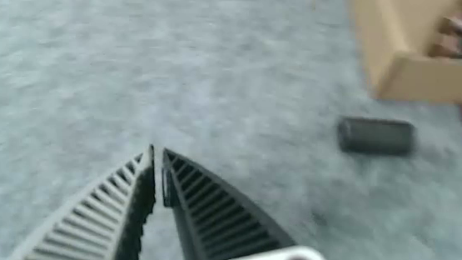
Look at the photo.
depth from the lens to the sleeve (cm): 17
